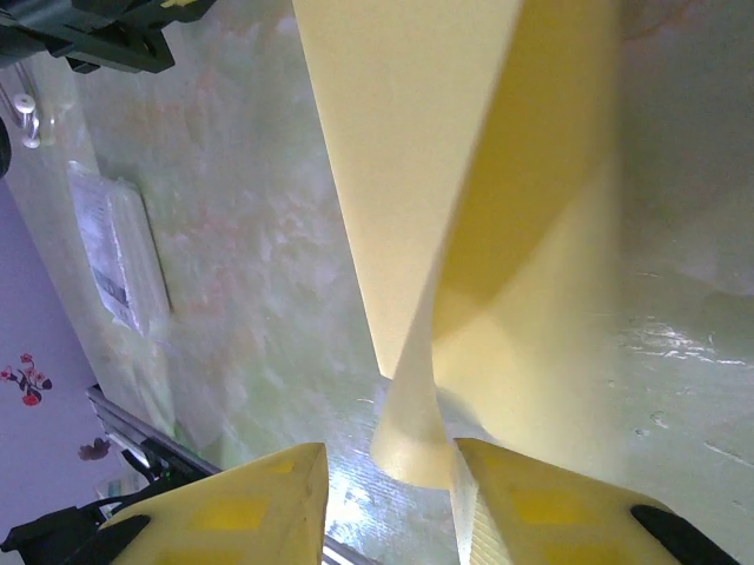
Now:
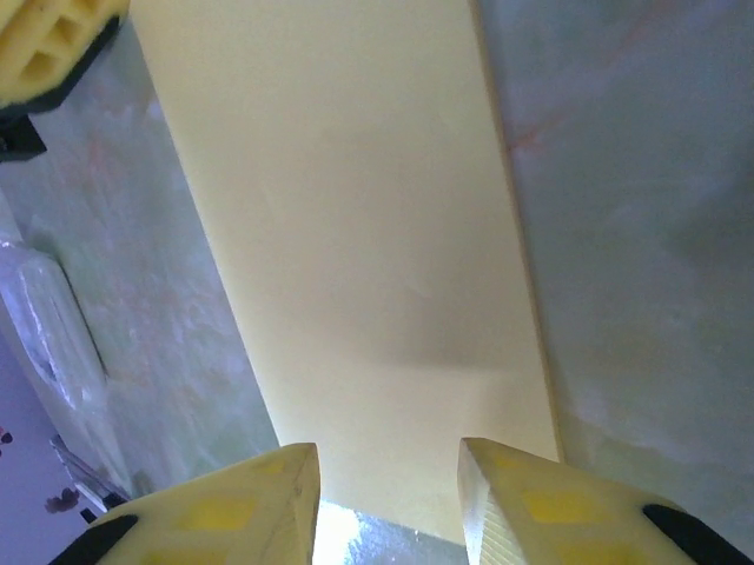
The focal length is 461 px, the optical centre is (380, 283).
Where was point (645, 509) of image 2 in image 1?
on the gripper
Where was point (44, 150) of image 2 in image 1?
[172, 64]
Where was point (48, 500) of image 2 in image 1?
[82, 448]
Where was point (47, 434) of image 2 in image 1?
[85, 384]
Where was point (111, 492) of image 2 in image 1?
[148, 437]
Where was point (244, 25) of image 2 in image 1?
out of view
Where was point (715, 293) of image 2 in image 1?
out of view
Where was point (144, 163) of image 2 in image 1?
[262, 78]
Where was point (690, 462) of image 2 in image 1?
out of view
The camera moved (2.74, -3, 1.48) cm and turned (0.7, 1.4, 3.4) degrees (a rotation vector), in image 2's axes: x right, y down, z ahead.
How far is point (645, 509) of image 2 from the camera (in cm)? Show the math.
In image 1: it moves with the camera, so can't triangulate
Depth by eye ≈ 6.3 cm
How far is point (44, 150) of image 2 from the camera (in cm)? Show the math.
In image 1: (172, 64)
Lens distortion: small
Corrected for the turn = (172, 64) rotated by (-0.7, -1.4, -3.4) degrees = (147, 81)
Parallax in x = 147 - 44 = 103 px
Pixels from centre = 147 - 380 = -233 px
Depth = (focal length × move right - pixels from centre × move ahead) / parallax = (461 × 2.74 - (-233) × 1.48) / 103 = (1263.14 - (-344.84)) / 103 = 1607.98 / 103 = 15.6 cm
